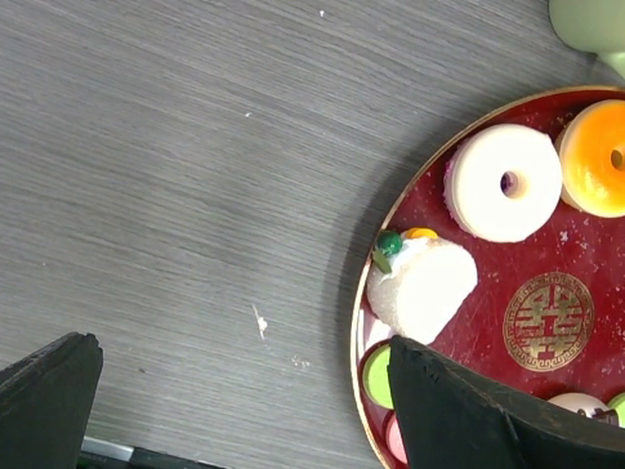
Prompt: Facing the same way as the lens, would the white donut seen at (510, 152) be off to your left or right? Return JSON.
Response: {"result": "right"}

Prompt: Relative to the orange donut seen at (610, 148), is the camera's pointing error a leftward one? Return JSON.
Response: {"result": "yes"}

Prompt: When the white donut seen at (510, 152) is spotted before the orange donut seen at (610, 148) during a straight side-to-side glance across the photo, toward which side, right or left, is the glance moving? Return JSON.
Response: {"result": "right"}

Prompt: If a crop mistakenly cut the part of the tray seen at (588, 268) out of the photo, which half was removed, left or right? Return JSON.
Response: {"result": "right"}

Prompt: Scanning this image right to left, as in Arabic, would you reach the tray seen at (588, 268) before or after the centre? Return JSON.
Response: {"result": "before"}

